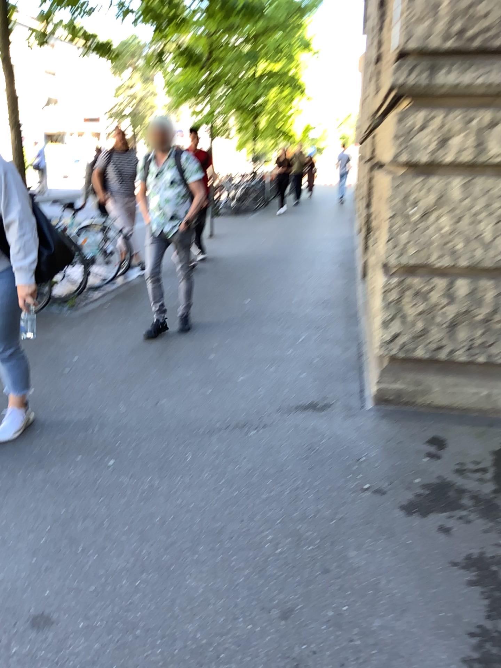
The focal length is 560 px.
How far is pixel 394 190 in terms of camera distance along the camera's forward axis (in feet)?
9.18

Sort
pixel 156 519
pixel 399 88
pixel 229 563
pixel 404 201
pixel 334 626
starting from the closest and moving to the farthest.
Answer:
pixel 334 626 < pixel 229 563 < pixel 156 519 < pixel 399 88 < pixel 404 201

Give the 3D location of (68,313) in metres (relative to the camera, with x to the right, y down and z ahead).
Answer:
(-1.63, -0.17, 4.94)

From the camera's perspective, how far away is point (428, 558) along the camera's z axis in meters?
1.96

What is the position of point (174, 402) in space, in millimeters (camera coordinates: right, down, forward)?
(-435, 396, 3150)

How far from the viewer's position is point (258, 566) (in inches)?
75.6

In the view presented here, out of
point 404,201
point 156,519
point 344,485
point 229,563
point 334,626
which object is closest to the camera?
point 334,626

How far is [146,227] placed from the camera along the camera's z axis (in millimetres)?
4262

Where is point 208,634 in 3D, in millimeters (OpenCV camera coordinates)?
(-127, 898, 1651)

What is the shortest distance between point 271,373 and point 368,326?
79 centimetres

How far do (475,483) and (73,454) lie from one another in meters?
1.82

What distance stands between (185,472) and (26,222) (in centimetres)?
128

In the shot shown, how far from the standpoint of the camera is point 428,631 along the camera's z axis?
1.67 m

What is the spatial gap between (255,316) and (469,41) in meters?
2.76

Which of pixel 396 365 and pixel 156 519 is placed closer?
pixel 156 519

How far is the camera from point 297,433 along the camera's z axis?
2807 millimetres

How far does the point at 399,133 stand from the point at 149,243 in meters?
2.21

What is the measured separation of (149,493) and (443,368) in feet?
5.70

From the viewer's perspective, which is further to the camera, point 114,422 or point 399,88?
point 114,422

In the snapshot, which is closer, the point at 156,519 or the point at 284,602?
the point at 284,602

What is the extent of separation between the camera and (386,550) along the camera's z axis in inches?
78.7

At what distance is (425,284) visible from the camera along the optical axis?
292 cm

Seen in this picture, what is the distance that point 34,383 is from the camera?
133 inches
